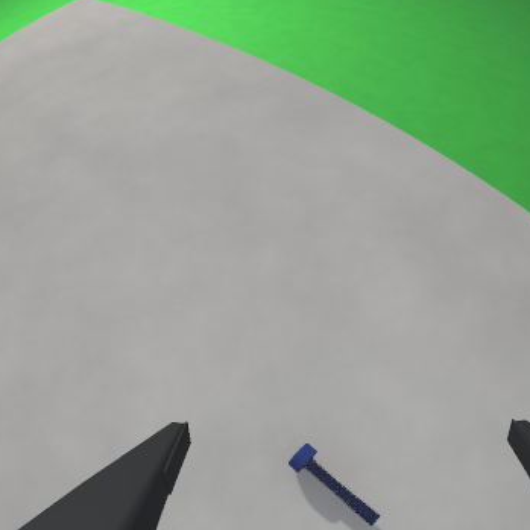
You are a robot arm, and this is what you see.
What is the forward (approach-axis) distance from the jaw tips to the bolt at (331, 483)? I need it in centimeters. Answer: 3.1
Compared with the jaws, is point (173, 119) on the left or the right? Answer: left
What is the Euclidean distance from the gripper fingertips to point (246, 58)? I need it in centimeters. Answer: 29.6
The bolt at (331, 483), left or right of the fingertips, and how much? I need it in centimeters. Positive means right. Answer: -0.5
